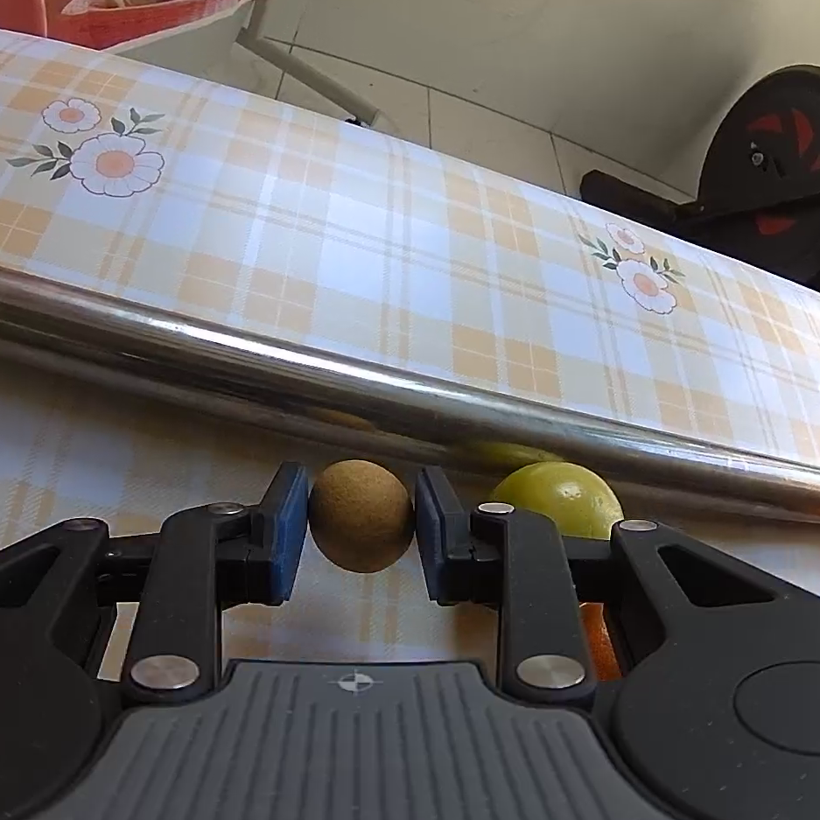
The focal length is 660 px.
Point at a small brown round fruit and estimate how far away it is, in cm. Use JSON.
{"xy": [361, 508], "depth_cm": 13.2}
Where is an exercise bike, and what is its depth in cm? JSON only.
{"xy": [809, 177], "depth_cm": 89.9}
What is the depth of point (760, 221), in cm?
102.8
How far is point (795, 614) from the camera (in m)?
0.061
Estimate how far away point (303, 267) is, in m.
0.251
